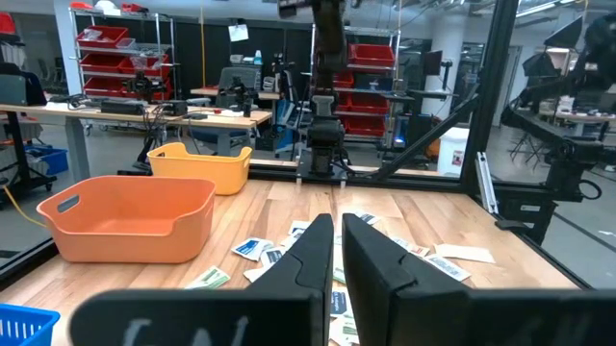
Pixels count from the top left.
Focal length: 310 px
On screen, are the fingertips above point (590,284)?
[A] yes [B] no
A
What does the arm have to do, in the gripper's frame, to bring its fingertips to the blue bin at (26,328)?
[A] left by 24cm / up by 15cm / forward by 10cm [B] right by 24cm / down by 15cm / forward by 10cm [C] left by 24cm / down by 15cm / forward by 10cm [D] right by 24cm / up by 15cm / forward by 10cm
C
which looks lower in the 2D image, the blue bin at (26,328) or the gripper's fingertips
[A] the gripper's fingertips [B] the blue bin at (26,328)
B
